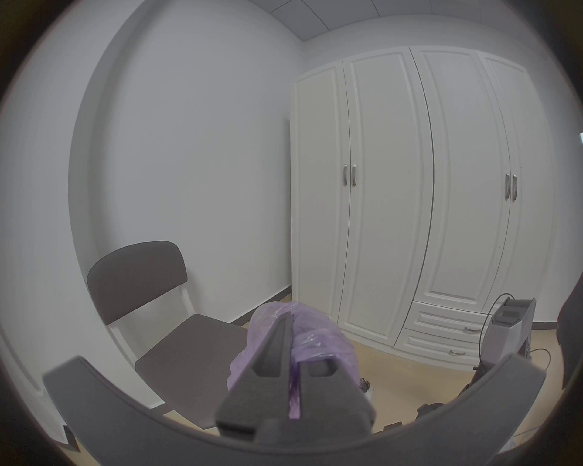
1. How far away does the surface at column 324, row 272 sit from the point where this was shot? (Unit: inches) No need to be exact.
Around 38in.
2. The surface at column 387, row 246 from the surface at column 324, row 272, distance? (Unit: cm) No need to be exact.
About 41cm.
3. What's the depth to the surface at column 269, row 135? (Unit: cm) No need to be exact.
It's 108cm away.
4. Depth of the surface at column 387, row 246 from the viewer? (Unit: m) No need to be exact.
Depth: 0.70m.
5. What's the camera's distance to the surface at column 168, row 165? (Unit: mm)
Somewhere near 609mm.
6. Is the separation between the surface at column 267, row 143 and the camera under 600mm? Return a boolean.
false
